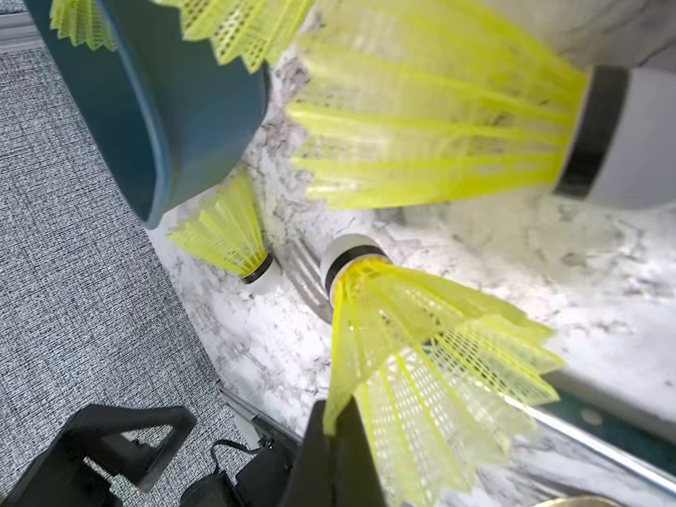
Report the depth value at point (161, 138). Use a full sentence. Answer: By my estimate, point (161, 138) is 14.1 cm from the camera.
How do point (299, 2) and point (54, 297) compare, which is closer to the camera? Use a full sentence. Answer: Comparing how far point (299, 2) and point (54, 297) are from the camera, the nearer is point (299, 2).
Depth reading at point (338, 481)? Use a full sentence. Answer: The z-distance from the camera to point (338, 481) is 7.3 cm.
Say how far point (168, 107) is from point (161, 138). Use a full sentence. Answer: Point (168, 107) and point (161, 138) are 1.2 cm apart.
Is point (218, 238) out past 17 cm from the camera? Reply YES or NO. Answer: YES
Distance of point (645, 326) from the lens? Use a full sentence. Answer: Point (645, 326) sits 10.3 cm from the camera.
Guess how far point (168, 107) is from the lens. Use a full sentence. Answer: By my estimate, point (168, 107) is 13.8 cm from the camera.
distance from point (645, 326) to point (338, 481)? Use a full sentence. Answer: Point (645, 326) and point (338, 481) sit about 9.1 cm from each other.
